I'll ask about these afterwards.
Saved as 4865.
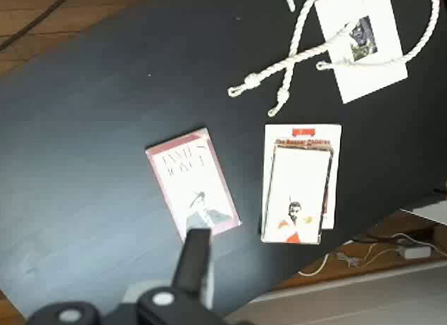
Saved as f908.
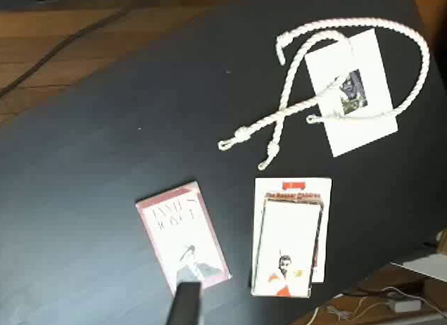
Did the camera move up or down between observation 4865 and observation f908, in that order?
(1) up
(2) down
1

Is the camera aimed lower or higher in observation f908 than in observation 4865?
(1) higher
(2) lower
1

